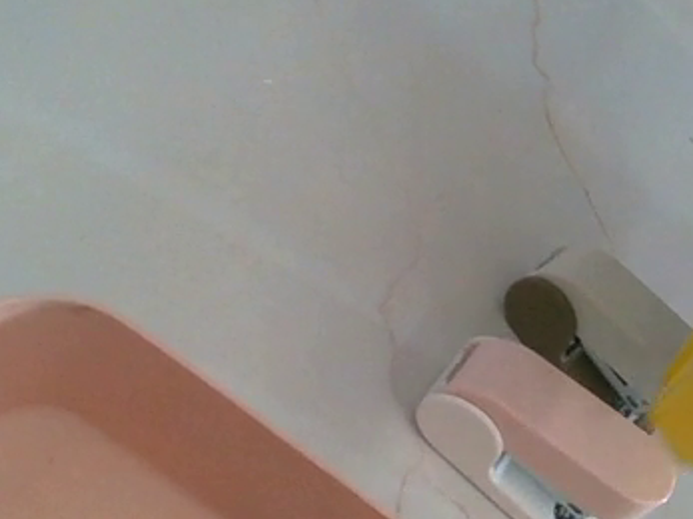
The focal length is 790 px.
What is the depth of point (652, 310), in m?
0.235
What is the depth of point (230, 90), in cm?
23.6
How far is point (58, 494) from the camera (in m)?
0.171
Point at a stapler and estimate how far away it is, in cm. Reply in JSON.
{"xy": [556, 456], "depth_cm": 20.2}
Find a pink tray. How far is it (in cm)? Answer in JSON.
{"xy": [0, 482], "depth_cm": 16.7}
